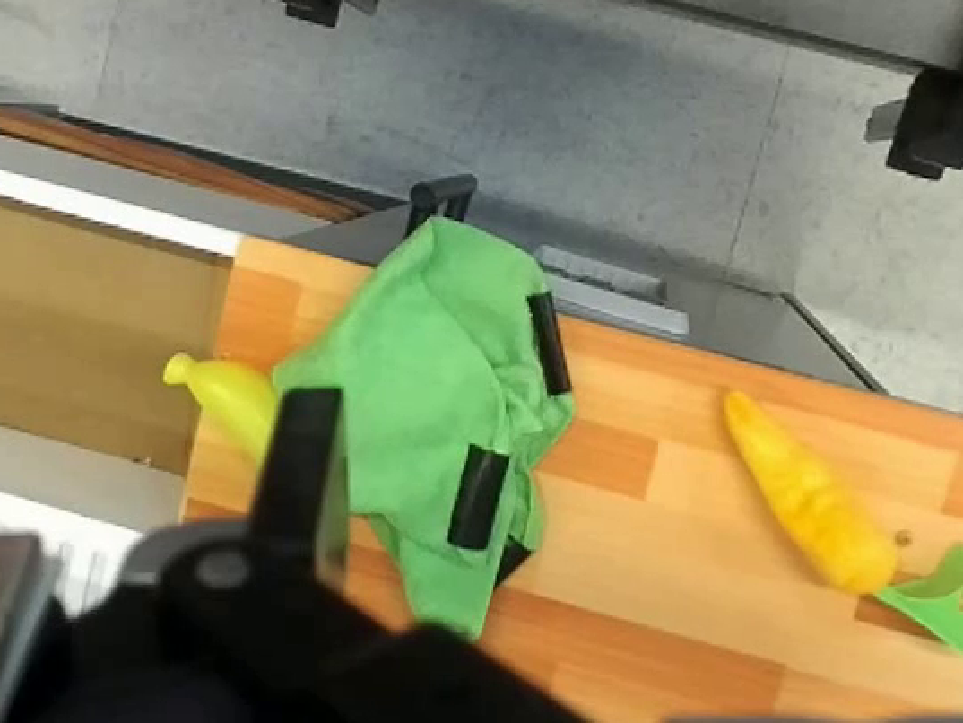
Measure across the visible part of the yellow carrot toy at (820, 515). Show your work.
Physical size ~ 10.3 cm
Opposite edges: (725, 407), (883, 587)
Apparent size = sqrt((883 - 725)**2 + (587 - 407)**2) = 240 px
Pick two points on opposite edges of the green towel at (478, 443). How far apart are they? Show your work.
Physical size ~ 14.6 cm
Opposite edges: (374, 273), (539, 542)
Apparent size = sqrt((539 - 374)**2 + (542 - 273)**2) = 316 px
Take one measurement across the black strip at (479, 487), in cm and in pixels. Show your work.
Physical size ~ 4.5 cm
Opposite edges: (466, 547), (488, 451)
Apparent size = sqrt((488 - 466)**2 + (547 - 451)**2) = 98 px
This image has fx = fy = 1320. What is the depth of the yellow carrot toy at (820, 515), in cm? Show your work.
Distance from the camera = focal length * physical size / apparent size = 1320 * 10.3 / 240 = 56.7 cm
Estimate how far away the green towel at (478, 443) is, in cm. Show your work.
Distance from the camera = focal length * physical size / apparent size = 1320 * 14.6 / 316 = 61.0 cm
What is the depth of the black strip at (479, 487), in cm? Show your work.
Distance from the camera = focal length * physical size / apparent size = 1320 * 4.5 / 98 = 60.6 cm
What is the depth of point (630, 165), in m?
1.161
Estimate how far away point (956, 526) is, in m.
0.605
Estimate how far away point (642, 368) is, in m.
0.625
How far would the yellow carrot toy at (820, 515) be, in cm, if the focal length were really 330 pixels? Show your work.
Distance from the camera = focal length * physical size / apparent size = 330 * 10.3 / 240 = 14.2 cm
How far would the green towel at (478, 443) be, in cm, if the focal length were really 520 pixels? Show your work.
Distance from the camera = focal length * physical size / apparent size = 520 * 14.6 / 316 = 24.0 cm
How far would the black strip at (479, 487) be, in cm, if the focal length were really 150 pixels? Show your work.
Distance from the camera = focal length * physical size / apparent size = 150 * 4.5 / 98 = 6.9 cm
